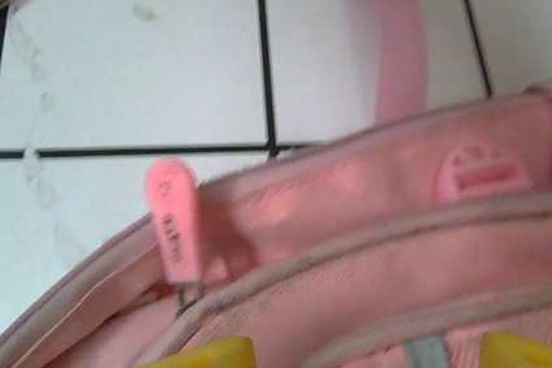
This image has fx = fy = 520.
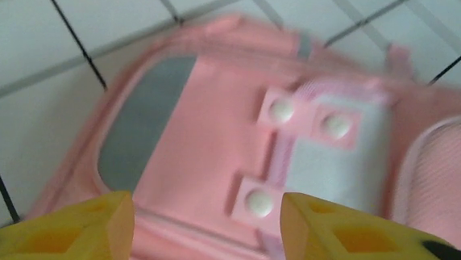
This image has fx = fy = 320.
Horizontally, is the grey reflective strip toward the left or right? left
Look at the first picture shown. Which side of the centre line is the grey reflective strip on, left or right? right
